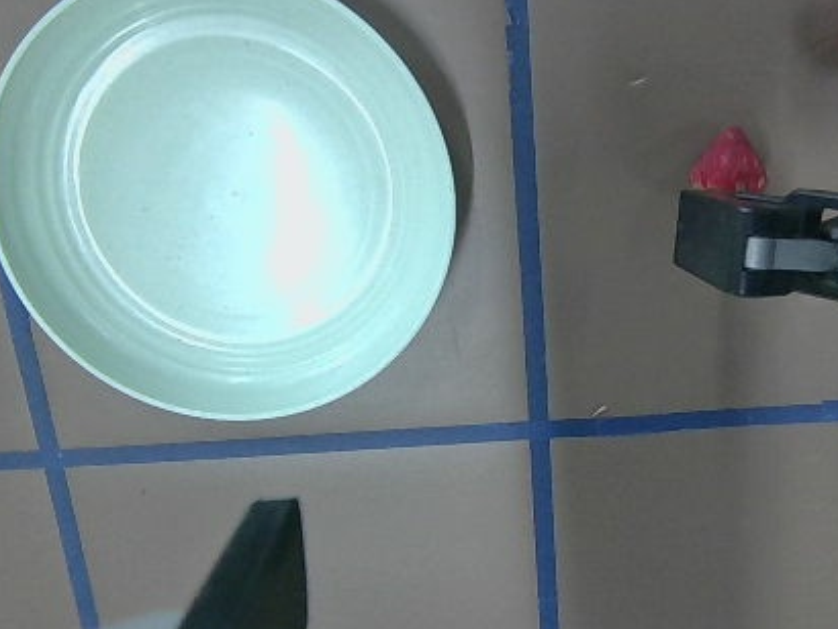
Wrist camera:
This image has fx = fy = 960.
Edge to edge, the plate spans 0.199 m.
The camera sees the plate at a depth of 0.420 m.
